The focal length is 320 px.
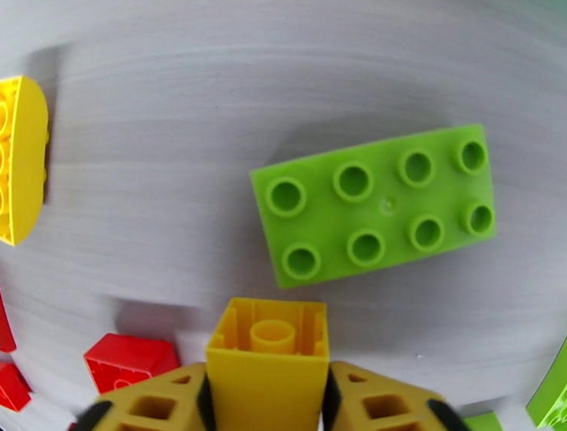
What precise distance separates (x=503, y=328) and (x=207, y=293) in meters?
0.11

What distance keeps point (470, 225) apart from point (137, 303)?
4.45 inches

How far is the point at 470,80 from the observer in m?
0.08

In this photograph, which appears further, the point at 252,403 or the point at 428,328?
the point at 428,328

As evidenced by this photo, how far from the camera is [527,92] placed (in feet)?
0.26

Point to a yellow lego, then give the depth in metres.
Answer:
(270, 348), 0.075 metres

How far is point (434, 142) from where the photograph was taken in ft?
0.22

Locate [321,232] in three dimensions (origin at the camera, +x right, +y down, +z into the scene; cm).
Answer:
(0.9, 0.4, 7.5)

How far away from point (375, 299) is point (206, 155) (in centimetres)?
7.0

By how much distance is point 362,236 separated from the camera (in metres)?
0.07

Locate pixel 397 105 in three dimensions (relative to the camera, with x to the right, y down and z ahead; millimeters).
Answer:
(33, -32, 86)

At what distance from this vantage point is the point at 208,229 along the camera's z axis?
100 mm

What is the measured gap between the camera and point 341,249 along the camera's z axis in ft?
0.25

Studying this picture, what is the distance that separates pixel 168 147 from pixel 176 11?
0.05 meters

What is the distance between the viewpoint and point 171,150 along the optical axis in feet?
0.31

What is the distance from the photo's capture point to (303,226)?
7.5 cm
